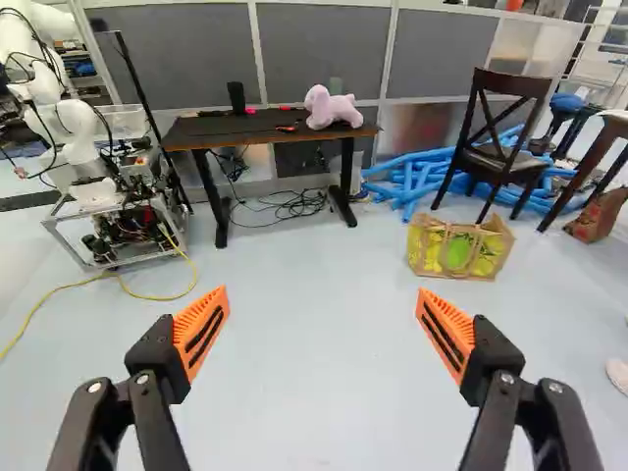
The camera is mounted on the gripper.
Which of the surface at 431,408 and the surface at 321,183 is at the front, depth-wise?
A: the surface at 431,408 B: the surface at 321,183
A: the surface at 431,408

Which one is less deep in the scene, the dark chair at 496,147 or the surface at 191,434?
A: the dark chair at 496,147 B: the surface at 191,434
B: the surface at 191,434

i need the depth for the pink plush toy at 333,107
A: 1186 millimeters B: 2441 millimeters
A: 1186 millimeters

From the camera's point of view, which is nearer: the surface at 553,24 or the dark-topped table at 185,133?
A: the surface at 553,24 B: the dark-topped table at 185,133
B: the dark-topped table at 185,133

Depth of the surface at 395,183 from the viewer?
A: 9113 millimeters B: 5586 millimeters C: 3424 millimeters D: 2099 millimeters
D: 2099 millimeters

Please tell me the depth of the surface at 90,123 as seen from the camera.
A: 1879 millimeters B: 3912 millimeters C: 434 millimeters D: 903 millimeters
D: 903 millimeters

I'd like the distance from the camera to the surface at 325,390.
A: 894 millimeters B: 457 millimeters
A: 894 millimeters

